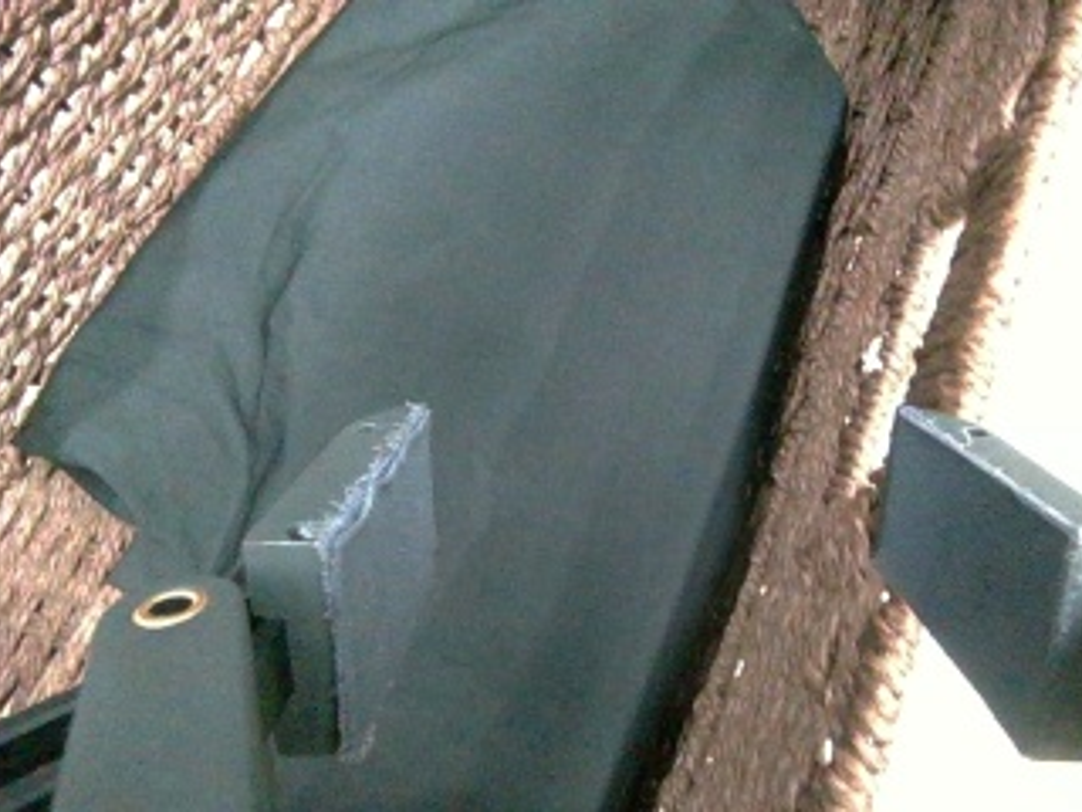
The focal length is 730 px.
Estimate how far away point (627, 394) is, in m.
0.22
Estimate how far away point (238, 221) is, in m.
0.24
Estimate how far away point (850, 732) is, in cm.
12.3
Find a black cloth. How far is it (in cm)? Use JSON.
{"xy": [488, 228], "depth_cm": 21.9}
